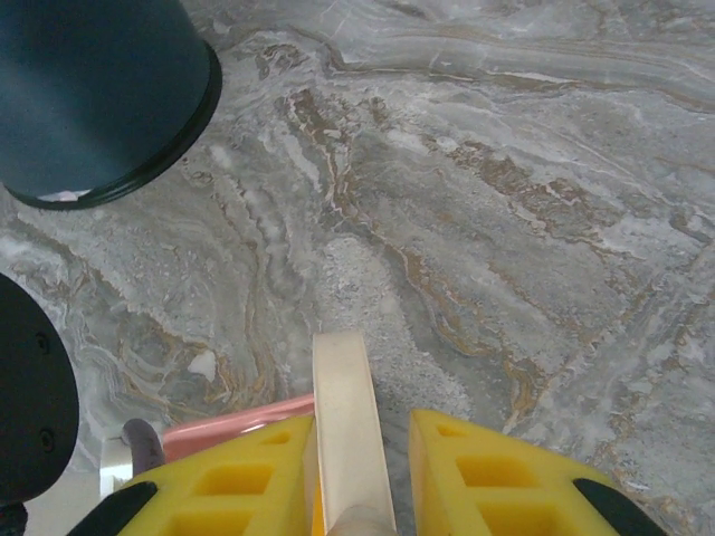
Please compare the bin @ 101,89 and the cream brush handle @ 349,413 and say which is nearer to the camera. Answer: the cream brush handle
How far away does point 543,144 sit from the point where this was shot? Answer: 31.3 centimeters
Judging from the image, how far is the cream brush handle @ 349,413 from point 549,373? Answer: 14.1 centimeters
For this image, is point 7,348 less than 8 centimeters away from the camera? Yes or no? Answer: no
